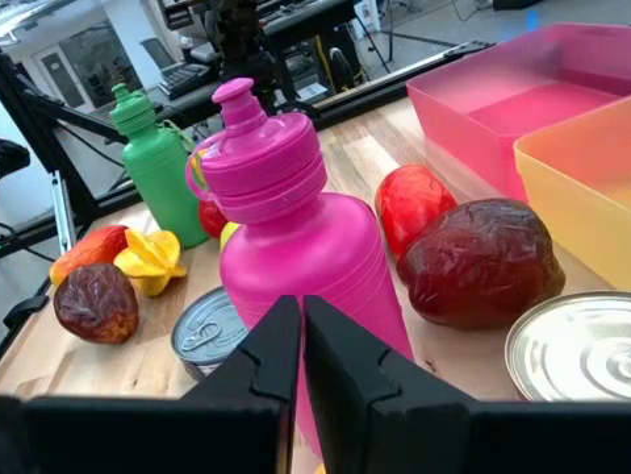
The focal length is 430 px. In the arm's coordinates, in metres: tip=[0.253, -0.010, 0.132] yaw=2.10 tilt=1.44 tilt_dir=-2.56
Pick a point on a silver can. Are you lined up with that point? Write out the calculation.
Silver can: at (594, 345)
Where the gripper would land if it went straight down: below the picture
Offset right in the picture ≈ 0.108 m
Offset up in the picture ≈ 0.061 m
Picture right, in the arm's axes = (cos(yaw), sin(yaw)) = (cos(2.10), sin(2.10)) = (-0.505, 0.863)
Picture up, in the arm's axes = (-sin(yaw), cos(yaw)) = (-0.863, -0.505)
Move = offset right × picture right + offset up × picture up = 0.108 × (-0.505, 0.863) + 0.061 × (-0.863, -0.505) = (-0.107, 0.062) m
Target = tip + move = (0.253, -0.010) + (-0.107, 0.062) = (0.146, 0.052) m
Length of the move = √((-0.107)² + 0.062²) = 0.124 m
Lined up (within 0.02 m)? 0.124 ≥ 0.02, so no
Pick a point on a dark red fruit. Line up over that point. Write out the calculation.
Dark red fruit: at (480, 263)
Where the gripper would land if it went straight down: below the picture
Offset right in the picture ≈ 0.084 m
Offset up in the picture ≈ 0.118 m
Picture right, in the arm's axes = (cos(yaw), sin(yaw)) = (cos(2.10), sin(2.10)) = (-0.505, 0.863)
Picture up, in the arm's axes = (-sin(yaw), cos(yaw)) = (-0.863, -0.505)
Move = offset right × picture right + offset up × picture up = 0.084 × (-0.505, 0.863) + 0.118 × (-0.863, -0.505) = (-0.144, 0.013) m
Target = tip + move = (0.253, -0.010) + (-0.144, 0.013) = (0.109, 0.003) m
Length of the move = √((-0.144)² + 0.013²) = 0.145 m
Lined up before moving (within 0.02 m)? 0.145 ≥ 0.02, so no
